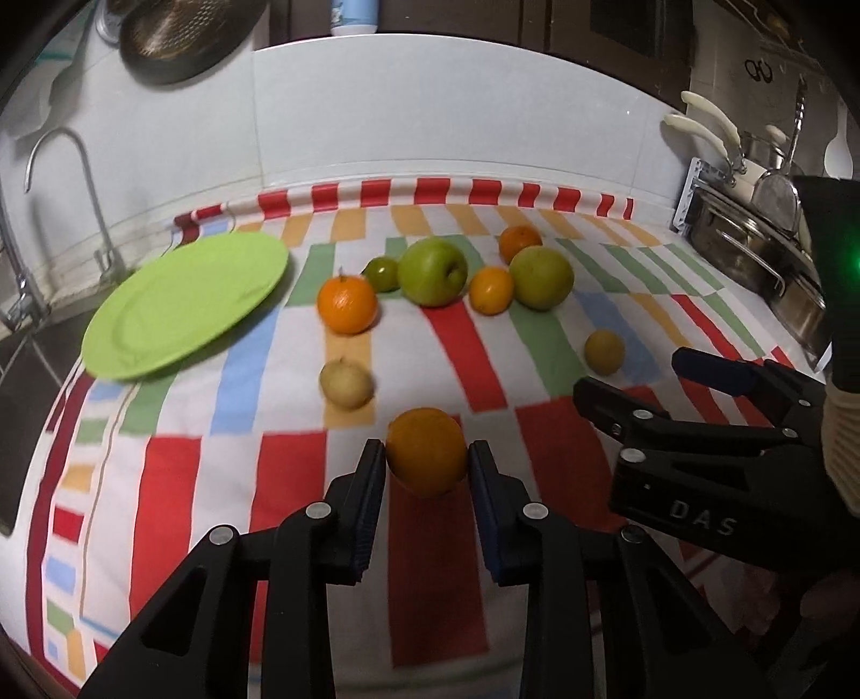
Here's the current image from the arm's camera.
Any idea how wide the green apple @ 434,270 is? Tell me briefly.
Around 49 mm across.

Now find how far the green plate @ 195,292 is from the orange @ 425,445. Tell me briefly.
~270 mm

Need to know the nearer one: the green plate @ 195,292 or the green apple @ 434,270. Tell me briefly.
The green apple is closer to the camera.

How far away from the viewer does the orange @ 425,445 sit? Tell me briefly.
109 mm or so.

